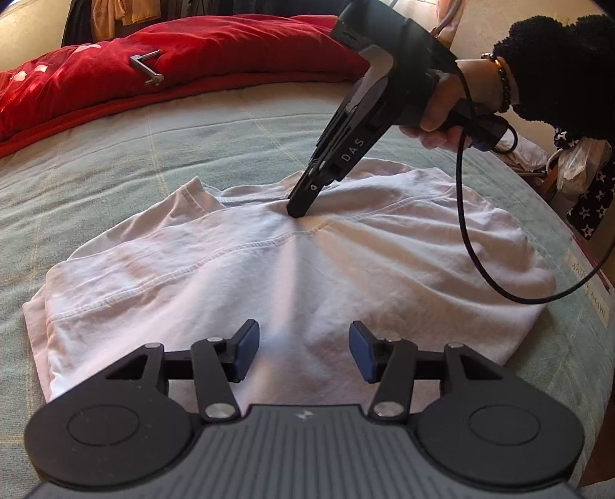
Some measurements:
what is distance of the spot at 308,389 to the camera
About 15.4 centimetres.
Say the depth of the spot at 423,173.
34.7 centimetres or so.
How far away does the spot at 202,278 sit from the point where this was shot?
That's 19.3 centimetres.
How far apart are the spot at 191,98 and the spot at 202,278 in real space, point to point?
I get 42.8 centimetres.
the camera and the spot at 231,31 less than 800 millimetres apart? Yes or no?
Yes.
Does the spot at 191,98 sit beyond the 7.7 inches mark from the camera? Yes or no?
Yes.
